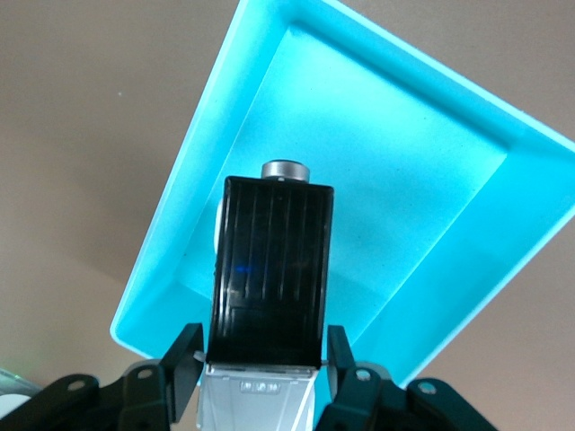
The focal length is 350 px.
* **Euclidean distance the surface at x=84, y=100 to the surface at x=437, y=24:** 12.9 in.
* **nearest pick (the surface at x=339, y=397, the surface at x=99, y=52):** The surface at x=339, y=397.
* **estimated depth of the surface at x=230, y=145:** 13.0 in.
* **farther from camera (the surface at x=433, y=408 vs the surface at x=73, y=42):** The surface at x=73, y=42.
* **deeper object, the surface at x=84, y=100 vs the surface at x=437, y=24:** The surface at x=84, y=100.
